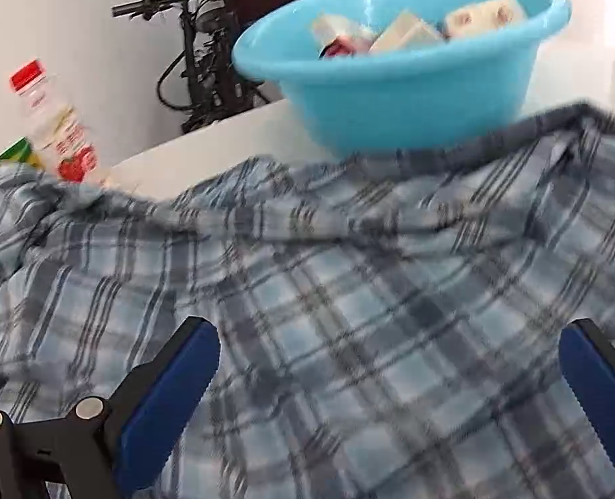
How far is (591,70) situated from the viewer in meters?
0.362

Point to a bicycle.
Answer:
(196,52)

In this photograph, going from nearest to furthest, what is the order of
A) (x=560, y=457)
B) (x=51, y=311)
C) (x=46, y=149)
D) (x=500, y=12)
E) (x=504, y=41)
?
1. (x=560, y=457)
2. (x=504, y=41)
3. (x=51, y=311)
4. (x=500, y=12)
5. (x=46, y=149)

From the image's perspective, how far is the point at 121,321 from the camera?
281 mm

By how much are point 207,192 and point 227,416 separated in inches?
7.92

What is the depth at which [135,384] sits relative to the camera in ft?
0.276

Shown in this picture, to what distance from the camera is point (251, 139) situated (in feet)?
1.482

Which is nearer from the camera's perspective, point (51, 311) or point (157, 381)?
point (157, 381)

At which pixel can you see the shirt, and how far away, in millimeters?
(323, 287), 277 millimeters

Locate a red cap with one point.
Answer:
[27, 75]

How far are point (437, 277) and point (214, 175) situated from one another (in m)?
0.267

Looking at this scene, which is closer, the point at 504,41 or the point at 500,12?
the point at 504,41

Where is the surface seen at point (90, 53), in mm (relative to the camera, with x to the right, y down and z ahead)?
(-805, -642, 1192)

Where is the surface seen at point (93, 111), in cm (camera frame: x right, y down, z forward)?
(-73.8, -42.6, 119.4)

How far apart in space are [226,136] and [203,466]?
14.88 inches

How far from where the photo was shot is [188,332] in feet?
0.345

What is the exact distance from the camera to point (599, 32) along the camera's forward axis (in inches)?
53.21

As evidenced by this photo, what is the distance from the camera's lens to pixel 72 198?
352 mm

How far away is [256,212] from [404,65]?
156 mm

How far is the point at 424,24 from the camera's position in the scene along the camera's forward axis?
0.948 feet
